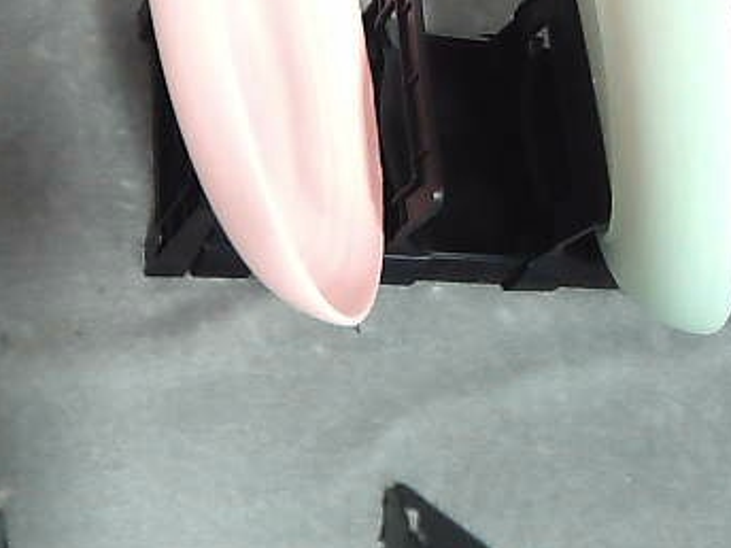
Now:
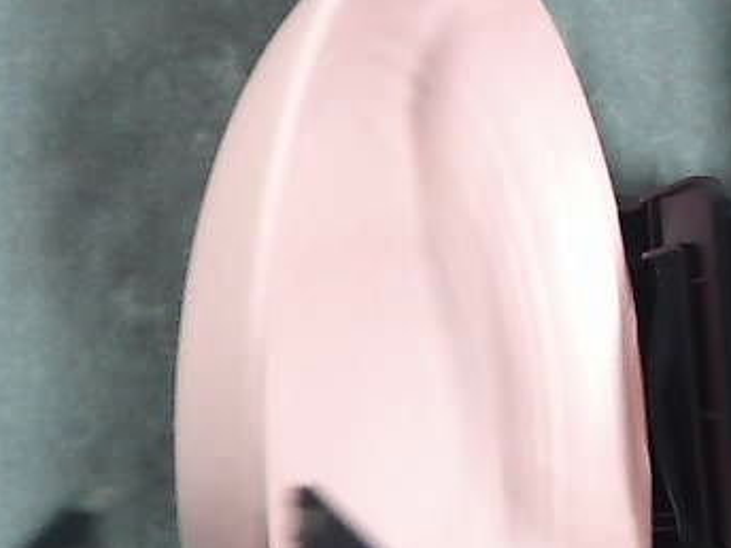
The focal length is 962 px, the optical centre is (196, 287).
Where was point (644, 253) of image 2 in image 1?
[375, 22]
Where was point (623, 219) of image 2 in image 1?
[365, 16]
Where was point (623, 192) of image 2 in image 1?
[365, 28]
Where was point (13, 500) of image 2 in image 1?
out of view
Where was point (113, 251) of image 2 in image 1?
[30, 12]
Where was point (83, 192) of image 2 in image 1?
out of view
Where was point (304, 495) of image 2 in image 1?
on the gripper
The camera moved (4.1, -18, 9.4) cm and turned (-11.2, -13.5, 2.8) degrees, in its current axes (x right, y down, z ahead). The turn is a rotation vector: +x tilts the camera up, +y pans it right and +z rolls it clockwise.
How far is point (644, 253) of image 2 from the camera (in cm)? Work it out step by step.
In image 1: (375, 22)
Lens distortion: small
Corrected for the turn = (375, 22) rotated by (11.2, 13.5, -2.8) degrees = (631, -243)
Shift in y = -243 − 253 = -496 px
Pixels from centre = -243 − 287 = -530 px
Depth = (focal length × move down − pixels from centre × move ahead) / shift = (962 × (-18) − (-530) × 9.4) / (-496) = (-17316 − (-4982)) / (-496) = -12334 / (-496) = 24.9 cm
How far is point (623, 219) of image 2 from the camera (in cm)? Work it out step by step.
In image 1: (365, 16)
Lens distortion: small
Corrected for the turn = (365, 16) rotated by (11.2, 13.5, -2.8) degrees = (619, -249)
Shift in y = -249 − 219 = -468 px
Pixels from centre = -249 − 287 = -536 px
Depth = (focal length × move down − pixels from centre × move ahead) / shift = (962 × (-18) − (-536) × 9.4) / (-468) = (-17316 − (-5038.4)) / (-468) = -12277.6 / (-468) = 26.2 cm
